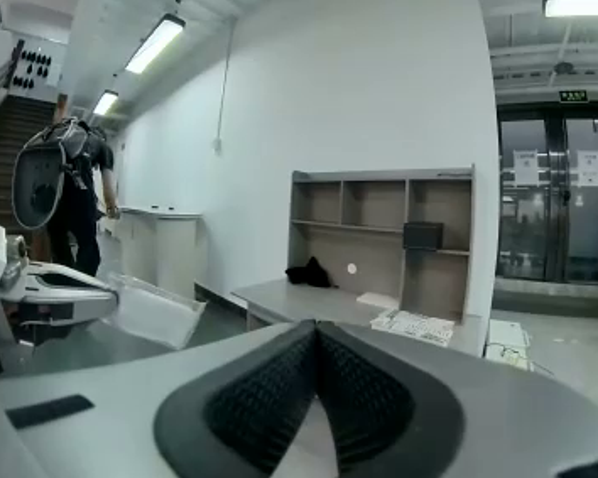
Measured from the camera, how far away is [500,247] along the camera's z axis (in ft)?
9.794

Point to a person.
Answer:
[80, 200]

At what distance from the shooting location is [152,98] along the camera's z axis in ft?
10.648

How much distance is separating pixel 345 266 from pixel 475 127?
0.916 meters

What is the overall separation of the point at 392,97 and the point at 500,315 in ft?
9.313

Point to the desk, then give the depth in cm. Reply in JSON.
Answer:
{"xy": [315, 301], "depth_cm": 116.1}

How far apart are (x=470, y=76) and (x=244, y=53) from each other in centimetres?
181.7

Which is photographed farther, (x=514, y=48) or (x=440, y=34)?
(x=514, y=48)

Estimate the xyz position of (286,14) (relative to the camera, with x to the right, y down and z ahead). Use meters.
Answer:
(-0.125, -1.696, 1.496)

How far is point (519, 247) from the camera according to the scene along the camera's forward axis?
2.825 meters

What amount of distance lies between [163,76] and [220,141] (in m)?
2.221

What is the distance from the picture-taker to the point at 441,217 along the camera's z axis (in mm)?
1013

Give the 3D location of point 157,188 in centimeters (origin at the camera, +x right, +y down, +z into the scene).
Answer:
(-178.3, -59.1, 296.6)

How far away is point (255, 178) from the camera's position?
1753mm

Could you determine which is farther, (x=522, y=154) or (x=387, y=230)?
(x=522, y=154)

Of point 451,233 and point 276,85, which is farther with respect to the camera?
point 276,85

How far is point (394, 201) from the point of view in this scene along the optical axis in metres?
1.148

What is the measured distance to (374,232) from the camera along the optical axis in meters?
1.220

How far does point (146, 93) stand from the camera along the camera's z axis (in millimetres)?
3505
